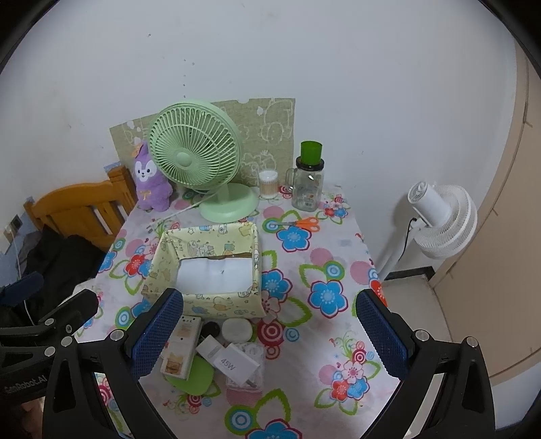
**Question:** what is distance of pixel (372, 256) to the camera
I need it in centimetres.
**Answer:** 96.5 cm

**Question:** Pixel (303, 159) is how far from pixel (392, 246) (centimetres)?
**Answer:** 73.9 cm

**Question:** So how far away from us is pixel (164, 82) in this picture (centimetres)?
**Answer:** 41.2 cm

**Question:** How much is the distance from pixel (233, 168) to pixel (313, 297) (centimetres)?
**Answer:** 30.6 cm

**Question:** Would you say pixel (233, 168) or pixel (392, 246) is farther from the camera?
**Answer:** pixel (392, 246)

**Question:** Between pixel (313, 297) and pixel (393, 304), what's closest to the camera?
**Answer:** pixel (313, 297)

**Question:** Give me the depth of pixel (303, 159). I need it in centimetres.
**Answer:** 47.9 cm

